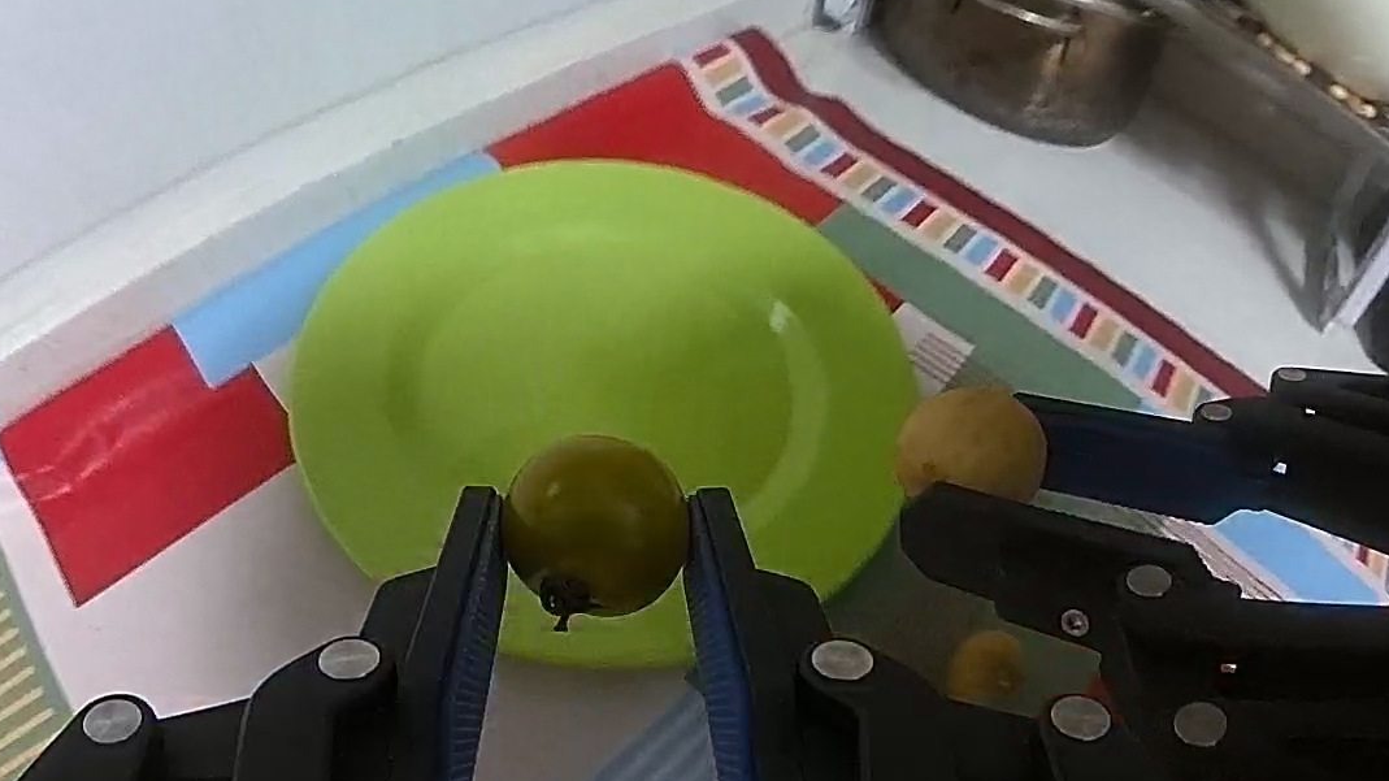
**Can you estimate how wide the green fruit seen at [591, 519] actually is? Reply in plain English.**
My estimate is 0.026 m.

**Which has the lower depth value, the steel pot seen at [1040, 50] or the green fruit seen at [591, 519]? Reply in plain English.**
That would be the green fruit.

**Can you estimate how far the green fruit seen at [591, 519] is from the green plate seen at [656, 308]? Reply in plain English.**
About 0.207 m apart.

